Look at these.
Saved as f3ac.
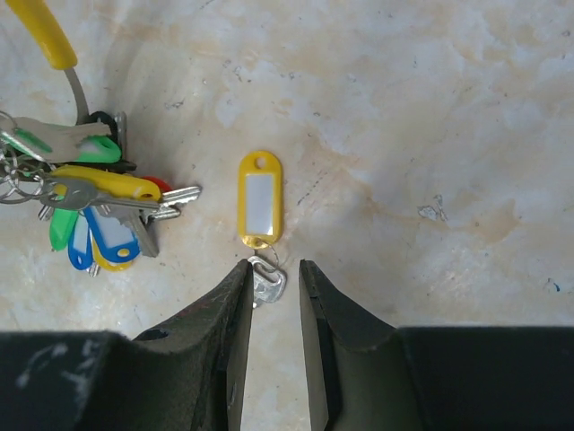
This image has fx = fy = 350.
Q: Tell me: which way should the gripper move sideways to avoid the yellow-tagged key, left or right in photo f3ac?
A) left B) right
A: B
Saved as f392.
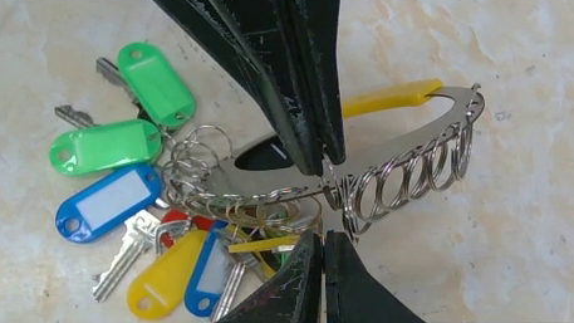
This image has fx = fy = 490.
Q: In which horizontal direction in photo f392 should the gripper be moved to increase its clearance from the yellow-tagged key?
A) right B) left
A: A
